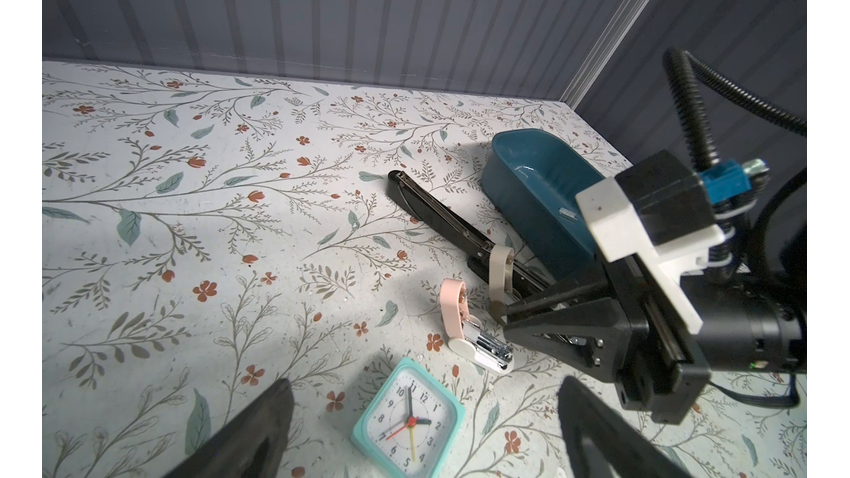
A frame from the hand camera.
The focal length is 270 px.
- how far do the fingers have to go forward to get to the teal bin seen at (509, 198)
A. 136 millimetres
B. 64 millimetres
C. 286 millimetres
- C.
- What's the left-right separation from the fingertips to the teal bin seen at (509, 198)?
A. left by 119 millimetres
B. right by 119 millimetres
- B.
